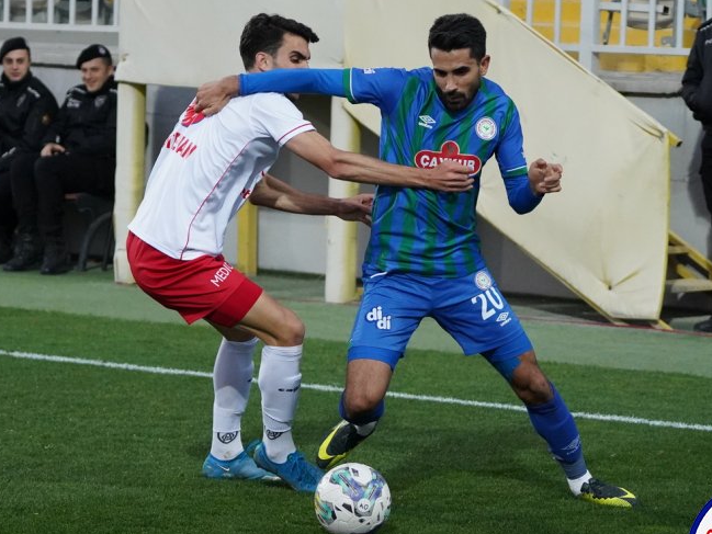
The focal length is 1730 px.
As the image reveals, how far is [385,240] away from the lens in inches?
255

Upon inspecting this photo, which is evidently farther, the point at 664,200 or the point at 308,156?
the point at 664,200

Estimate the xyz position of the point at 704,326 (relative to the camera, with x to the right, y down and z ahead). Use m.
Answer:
(2.23, 0.38, 11.17)

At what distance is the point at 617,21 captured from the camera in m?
12.9

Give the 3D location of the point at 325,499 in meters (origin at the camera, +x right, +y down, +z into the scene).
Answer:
(-0.11, 0.80, 5.94)

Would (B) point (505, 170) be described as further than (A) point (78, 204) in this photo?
No

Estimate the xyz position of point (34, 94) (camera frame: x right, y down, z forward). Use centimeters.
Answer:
(-257, -138, 1378)

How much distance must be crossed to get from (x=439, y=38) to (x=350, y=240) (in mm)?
6084

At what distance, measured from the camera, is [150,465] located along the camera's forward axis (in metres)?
6.96

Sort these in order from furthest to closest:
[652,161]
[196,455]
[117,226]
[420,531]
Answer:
[117,226] > [652,161] > [196,455] > [420,531]

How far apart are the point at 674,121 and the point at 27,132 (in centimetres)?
512

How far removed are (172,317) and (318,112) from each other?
2519 mm

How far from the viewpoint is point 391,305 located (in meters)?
6.39

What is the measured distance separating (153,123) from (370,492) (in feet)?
27.5

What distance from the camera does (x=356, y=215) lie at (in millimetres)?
6666

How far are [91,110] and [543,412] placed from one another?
786cm

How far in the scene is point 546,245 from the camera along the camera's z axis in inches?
449

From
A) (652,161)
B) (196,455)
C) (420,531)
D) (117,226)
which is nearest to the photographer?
(420,531)

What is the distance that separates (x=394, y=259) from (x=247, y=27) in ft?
3.45

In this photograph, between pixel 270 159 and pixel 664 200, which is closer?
pixel 270 159

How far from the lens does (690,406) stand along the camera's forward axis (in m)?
8.57

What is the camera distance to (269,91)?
623 cm

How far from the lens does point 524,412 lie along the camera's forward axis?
8.29 meters
